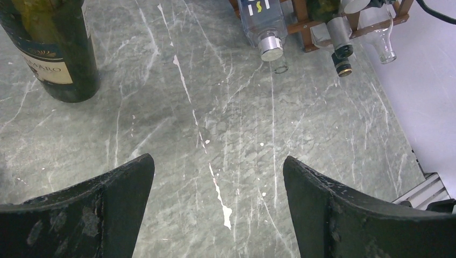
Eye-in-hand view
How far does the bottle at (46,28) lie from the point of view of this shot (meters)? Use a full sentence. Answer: The distance from the camera to the bottle at (46,28) comes out to 0.204 m.
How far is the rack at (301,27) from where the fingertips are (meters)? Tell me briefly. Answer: Distance from the fingertips to the rack: 0.443 m.
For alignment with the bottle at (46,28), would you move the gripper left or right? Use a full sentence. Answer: The lateral correction needed for the bottle at (46,28) is to the left.
